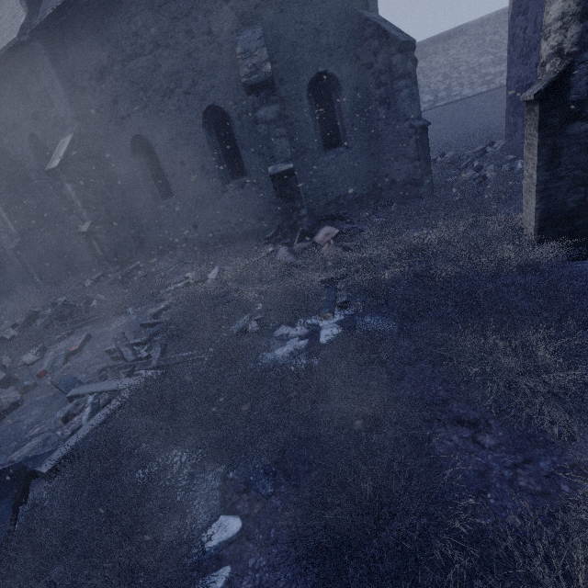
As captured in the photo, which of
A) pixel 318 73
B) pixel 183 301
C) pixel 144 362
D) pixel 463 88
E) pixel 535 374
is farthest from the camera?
pixel 463 88

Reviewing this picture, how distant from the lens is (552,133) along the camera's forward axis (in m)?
3.67

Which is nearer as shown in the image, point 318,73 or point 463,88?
point 318,73

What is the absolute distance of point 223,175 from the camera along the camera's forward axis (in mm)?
8852

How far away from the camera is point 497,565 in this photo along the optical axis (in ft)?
4.88

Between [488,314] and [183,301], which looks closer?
[488,314]

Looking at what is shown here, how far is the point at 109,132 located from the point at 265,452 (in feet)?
35.3

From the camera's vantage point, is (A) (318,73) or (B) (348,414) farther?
(A) (318,73)

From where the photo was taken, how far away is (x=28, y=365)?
6039mm

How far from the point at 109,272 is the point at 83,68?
5.95m

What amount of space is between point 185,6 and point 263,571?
1018cm

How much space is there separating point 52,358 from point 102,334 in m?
0.94

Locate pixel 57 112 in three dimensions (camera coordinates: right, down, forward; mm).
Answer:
(-7349, -5637, 9133)

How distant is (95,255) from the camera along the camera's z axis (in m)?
9.70

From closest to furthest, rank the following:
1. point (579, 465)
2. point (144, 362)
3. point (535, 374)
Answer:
point (579, 465) < point (535, 374) < point (144, 362)

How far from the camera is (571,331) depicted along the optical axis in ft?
8.73

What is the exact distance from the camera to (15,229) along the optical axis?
10914mm

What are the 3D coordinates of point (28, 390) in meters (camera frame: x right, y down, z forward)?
(-4.64, 1.68, 5.14)

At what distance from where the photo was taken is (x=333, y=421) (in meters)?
2.68

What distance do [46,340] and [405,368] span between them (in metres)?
7.79

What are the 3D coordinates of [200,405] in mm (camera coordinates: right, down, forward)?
(-1076, 1288, 3393)

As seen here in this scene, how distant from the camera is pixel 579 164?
3723 millimetres

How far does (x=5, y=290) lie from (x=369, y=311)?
57.4ft
